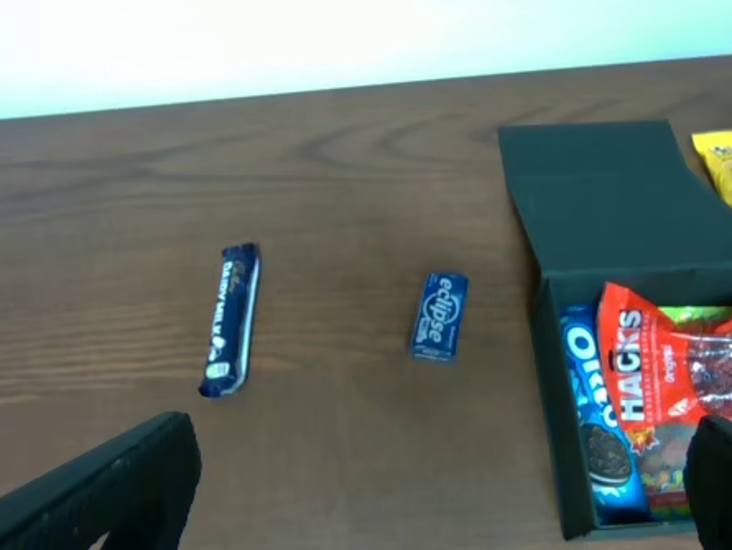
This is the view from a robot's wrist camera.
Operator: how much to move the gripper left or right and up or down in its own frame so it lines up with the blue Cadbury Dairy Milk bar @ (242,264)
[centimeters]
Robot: It's 18.1 centimeters left and 15.4 centimeters down.
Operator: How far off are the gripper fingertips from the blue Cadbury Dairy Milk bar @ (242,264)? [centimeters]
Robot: It measures 43.8 centimeters.
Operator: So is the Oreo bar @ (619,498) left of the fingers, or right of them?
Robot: Right, as far as I can tell.
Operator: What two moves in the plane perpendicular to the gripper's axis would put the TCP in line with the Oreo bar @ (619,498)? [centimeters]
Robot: Shift 12.3 centimeters right and 23.4 centimeters down.
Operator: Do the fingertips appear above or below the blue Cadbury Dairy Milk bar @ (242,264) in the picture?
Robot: In the picture, the fingertips are below the blue Cadbury Dairy Milk bar @ (242,264).
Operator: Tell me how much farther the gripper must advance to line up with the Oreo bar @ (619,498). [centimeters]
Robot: Around 18.0 centimeters forward.
